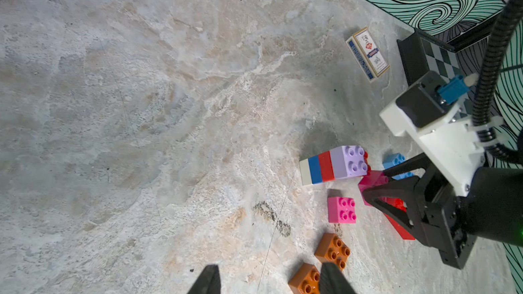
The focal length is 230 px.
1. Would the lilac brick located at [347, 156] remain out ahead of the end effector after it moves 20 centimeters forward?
No
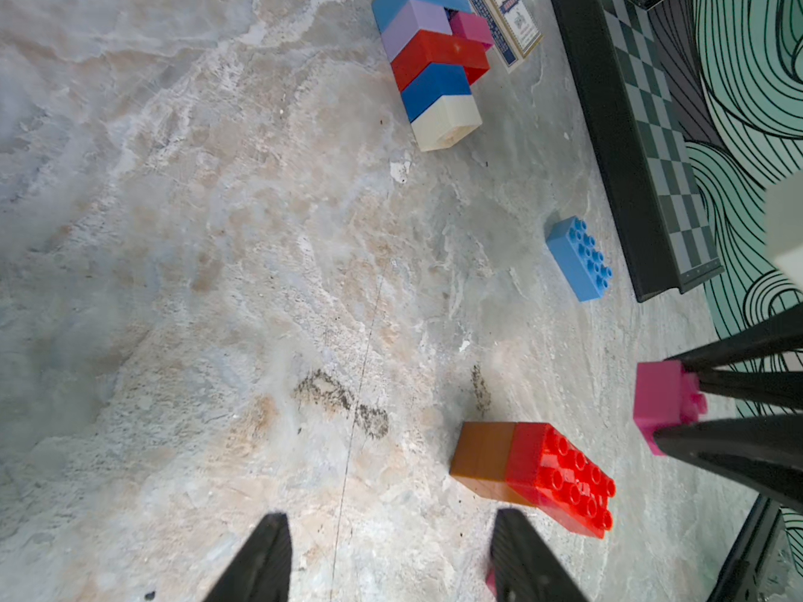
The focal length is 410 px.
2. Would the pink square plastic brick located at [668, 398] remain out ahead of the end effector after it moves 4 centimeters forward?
Yes
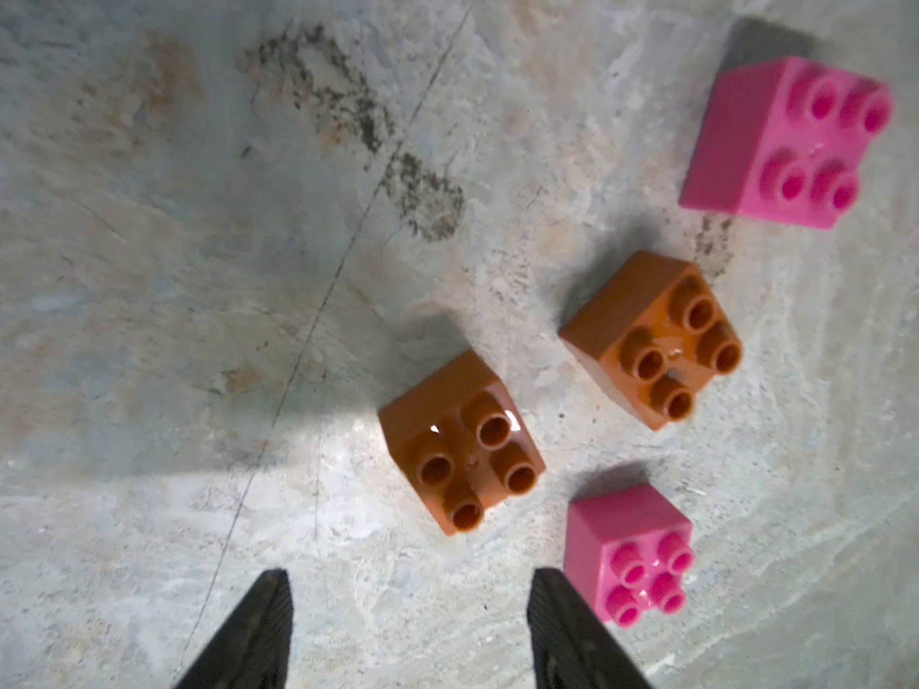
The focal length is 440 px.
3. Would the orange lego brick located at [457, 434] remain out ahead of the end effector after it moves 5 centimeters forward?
No
